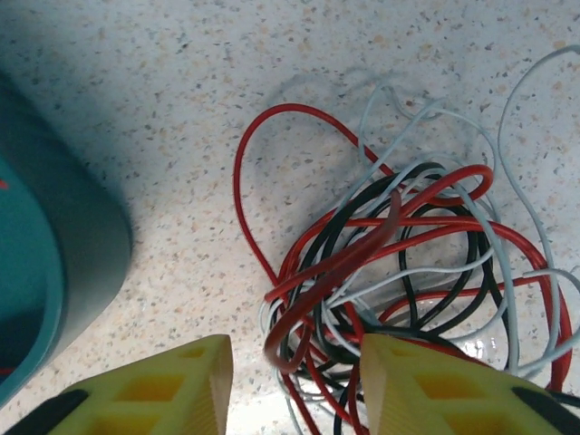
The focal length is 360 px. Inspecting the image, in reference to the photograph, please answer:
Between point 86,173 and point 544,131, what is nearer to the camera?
point 544,131

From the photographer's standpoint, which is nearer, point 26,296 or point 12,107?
point 12,107

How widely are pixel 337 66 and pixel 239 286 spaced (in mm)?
116

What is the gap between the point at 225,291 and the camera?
180 millimetres

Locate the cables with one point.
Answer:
[399, 272]

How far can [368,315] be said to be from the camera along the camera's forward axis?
0.144m

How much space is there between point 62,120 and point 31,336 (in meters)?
0.119

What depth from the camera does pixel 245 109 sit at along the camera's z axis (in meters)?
0.171

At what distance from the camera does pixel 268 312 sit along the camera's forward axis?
173 mm

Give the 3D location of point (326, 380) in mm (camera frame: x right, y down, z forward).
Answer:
(16, 73, 162)

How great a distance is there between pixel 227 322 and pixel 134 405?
12.3 centimetres

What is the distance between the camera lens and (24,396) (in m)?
0.201

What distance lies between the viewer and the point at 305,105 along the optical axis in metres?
0.165

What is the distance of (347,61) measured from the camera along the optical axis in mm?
163

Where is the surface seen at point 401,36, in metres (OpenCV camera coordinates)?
(0.050, -0.083, 0.159)

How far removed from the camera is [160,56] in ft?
0.568

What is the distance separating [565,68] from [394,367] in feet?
0.522
